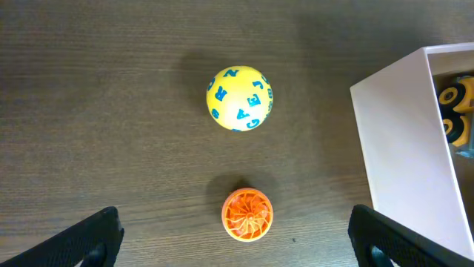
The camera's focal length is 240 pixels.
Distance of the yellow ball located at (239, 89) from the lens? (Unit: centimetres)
~21.6 centimetres.

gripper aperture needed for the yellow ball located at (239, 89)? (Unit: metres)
~0.063 metres.

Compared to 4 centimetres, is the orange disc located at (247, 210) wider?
Yes.

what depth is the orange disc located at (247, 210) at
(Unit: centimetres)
~23.7 centimetres.

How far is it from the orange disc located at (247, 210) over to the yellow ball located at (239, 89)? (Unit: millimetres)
~117 millimetres.

